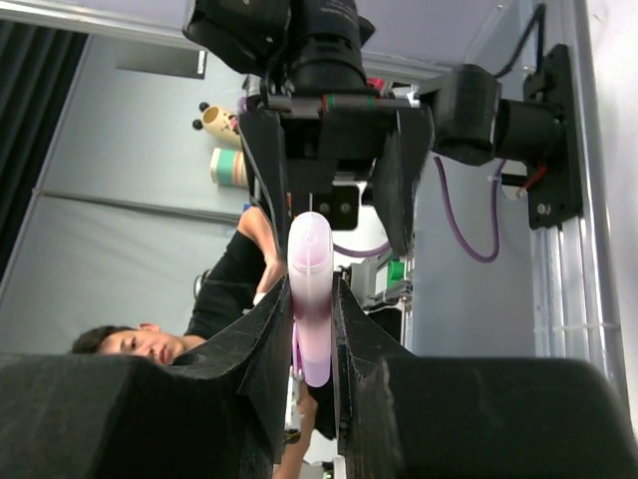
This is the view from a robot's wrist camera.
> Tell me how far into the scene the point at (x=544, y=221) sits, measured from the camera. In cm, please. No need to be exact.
41 cm
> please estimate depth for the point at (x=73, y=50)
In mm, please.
2782 mm
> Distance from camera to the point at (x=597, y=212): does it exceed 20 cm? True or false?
true
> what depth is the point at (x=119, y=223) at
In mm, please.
2590 mm
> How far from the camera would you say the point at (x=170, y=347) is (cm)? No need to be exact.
81 cm
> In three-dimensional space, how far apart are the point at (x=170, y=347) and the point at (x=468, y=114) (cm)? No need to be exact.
72 cm
